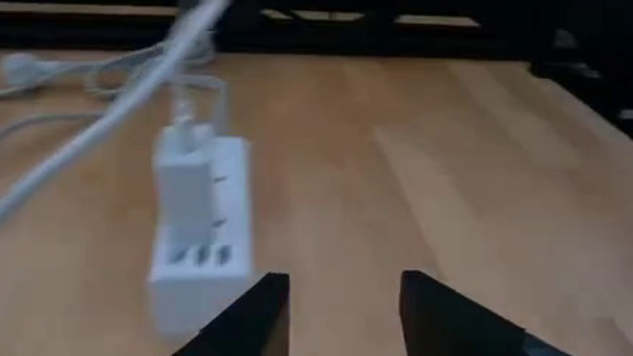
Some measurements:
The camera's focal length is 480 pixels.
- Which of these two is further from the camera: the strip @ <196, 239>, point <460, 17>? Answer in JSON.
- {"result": "point <460, 17>"}
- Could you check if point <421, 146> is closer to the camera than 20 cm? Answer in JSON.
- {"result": false}
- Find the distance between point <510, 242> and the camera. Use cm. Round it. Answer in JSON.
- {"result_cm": 33}
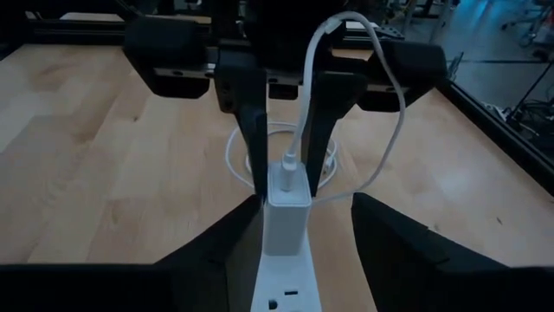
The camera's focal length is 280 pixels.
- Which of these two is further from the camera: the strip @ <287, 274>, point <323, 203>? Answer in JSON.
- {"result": "point <323, 203>"}
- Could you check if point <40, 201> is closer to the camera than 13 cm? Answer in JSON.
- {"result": false}
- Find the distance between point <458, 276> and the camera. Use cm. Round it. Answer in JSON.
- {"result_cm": 5}
